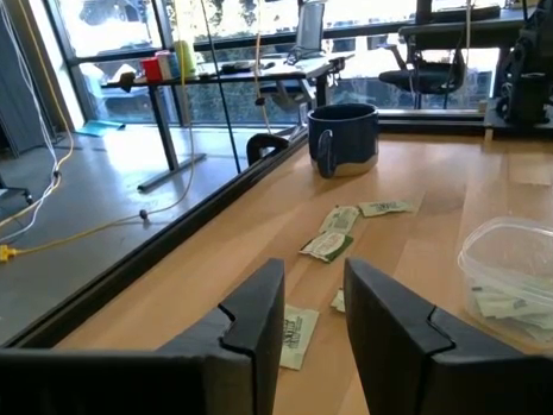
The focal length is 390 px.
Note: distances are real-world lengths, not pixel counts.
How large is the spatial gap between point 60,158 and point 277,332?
15.083 ft

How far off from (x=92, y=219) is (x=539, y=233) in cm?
279.6

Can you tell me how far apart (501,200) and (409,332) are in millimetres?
467

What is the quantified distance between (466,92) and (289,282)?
3.027m

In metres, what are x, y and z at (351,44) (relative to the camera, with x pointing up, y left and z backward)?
(1.310, -0.603, -3.090)

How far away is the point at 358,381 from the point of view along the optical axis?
0.260 metres

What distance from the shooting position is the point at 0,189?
2.942m

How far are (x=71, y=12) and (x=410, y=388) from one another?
5.068 meters

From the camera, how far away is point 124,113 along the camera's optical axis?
4479mm

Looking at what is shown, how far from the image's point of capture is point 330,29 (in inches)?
122.35

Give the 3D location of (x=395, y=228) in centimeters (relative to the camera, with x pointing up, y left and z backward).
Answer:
(-2.4, -13.3, -42.8)

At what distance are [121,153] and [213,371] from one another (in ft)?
13.850

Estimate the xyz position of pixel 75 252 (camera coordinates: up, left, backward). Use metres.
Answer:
(-0.269, 1.191, -2.272)

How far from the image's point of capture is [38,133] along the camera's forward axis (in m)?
4.322

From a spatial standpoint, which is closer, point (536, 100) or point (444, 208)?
point (444, 208)

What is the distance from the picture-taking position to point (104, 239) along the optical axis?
240.2 cm

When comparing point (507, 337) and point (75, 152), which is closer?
point (507, 337)

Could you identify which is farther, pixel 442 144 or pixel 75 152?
pixel 75 152

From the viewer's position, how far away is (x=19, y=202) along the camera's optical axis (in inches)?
117.97

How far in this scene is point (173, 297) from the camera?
0.365 meters

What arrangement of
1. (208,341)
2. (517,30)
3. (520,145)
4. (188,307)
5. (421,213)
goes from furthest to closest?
(517,30)
(520,145)
(421,213)
(188,307)
(208,341)

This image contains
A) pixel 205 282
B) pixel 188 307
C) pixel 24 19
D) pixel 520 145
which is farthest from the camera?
pixel 24 19

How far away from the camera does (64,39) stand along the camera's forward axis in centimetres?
423.3
